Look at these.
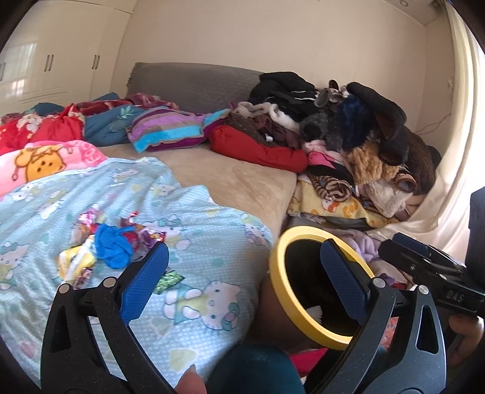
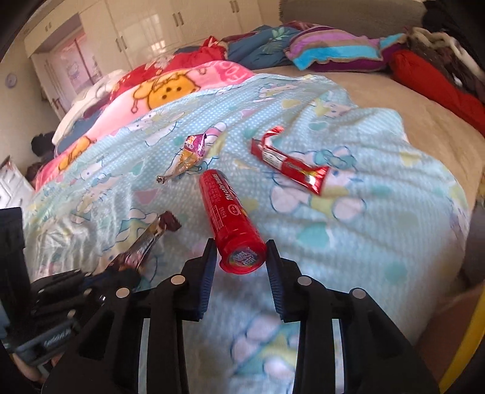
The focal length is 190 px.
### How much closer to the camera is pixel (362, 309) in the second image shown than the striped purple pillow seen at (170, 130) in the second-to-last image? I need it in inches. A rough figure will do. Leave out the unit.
27

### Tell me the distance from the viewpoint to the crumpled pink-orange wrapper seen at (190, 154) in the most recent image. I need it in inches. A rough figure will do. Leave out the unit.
9

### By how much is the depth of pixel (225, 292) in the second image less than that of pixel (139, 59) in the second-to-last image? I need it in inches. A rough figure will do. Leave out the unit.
65

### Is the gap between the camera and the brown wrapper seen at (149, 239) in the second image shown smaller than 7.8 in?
Yep

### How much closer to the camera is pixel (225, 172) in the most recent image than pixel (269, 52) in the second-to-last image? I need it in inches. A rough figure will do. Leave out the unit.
47

